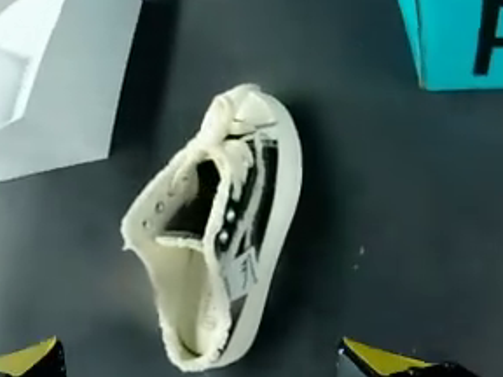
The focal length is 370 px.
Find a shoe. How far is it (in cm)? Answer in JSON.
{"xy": [229, 196], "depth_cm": 27.0}
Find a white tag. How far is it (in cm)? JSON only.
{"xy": [241, 276], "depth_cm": 28.7}
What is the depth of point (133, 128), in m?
0.47
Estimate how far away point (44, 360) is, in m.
0.09
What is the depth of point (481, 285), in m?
0.23
